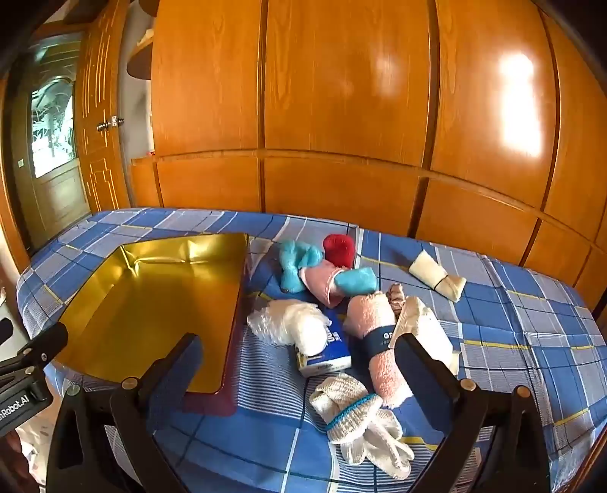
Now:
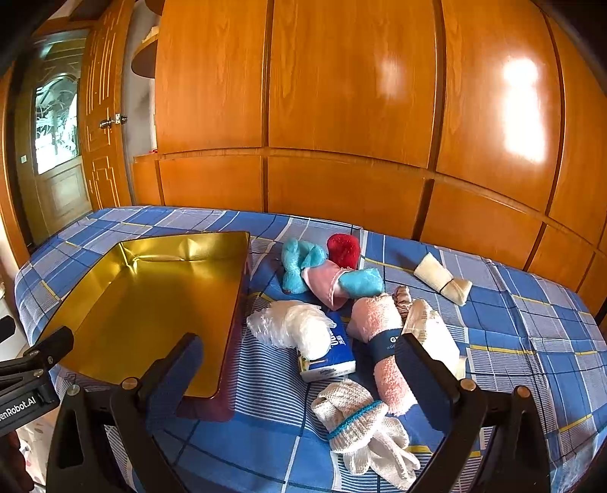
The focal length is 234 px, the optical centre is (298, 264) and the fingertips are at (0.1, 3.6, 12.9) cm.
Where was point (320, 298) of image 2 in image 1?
[317, 297]
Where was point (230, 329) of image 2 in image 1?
[232, 328]
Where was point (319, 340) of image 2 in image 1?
[316, 337]
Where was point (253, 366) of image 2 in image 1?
[255, 363]
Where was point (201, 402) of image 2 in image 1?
[205, 397]
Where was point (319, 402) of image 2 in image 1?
[317, 395]
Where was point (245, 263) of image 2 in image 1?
[244, 264]
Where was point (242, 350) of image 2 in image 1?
[243, 348]
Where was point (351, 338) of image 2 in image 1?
[347, 335]
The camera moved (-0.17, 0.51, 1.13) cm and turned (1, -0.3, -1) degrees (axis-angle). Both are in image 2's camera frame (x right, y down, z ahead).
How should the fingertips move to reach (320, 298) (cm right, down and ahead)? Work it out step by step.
Match in image 1: (317, 297)
Lens distortion: small
With the camera's turn undone = (317, 297) rotated by (-1, 0.3, 1) degrees = (318, 302)
Parallax in y = 302 - 298 = 4 px, too small to triangulate
Depth by eye ≈ 28.4 cm
Right of the camera = (x - centre x) × depth / focal length = (320 - 298) × 28.4 / 234 = 2.7 cm
Down from the camera = (y - centre y) × depth / focal length = (298 - 264) × 28.4 / 234 = 4.1 cm
Offset = (right, down, depth) - fingertips = (2.7, 4.1, 28.4) - (0.1, 3.6, 12.9) = (2.6, 0.5, 15.5) cm
Between the fingers? no
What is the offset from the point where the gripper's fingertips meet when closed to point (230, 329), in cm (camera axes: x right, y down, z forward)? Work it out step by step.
Match in image 1: (232, 328)
Lens distortion: small
With the camera's turn undone = (232, 328) rotated by (-1, 0.3, 1) degrees = (232, 331)
Parallax in x = 232 - 230 = 2 px, too small to triangulate
Depth by eye ≈ 19.6 cm
Right of the camera ≈ -6.1 cm
Down from the camera ≈ 5.8 cm
Offset = (right, down, depth) - fingertips = (-6.1, 5.8, 19.6) - (0.1, 3.6, 12.9) = (-6.2, 2.2, 6.7) cm
Between the fingers? no
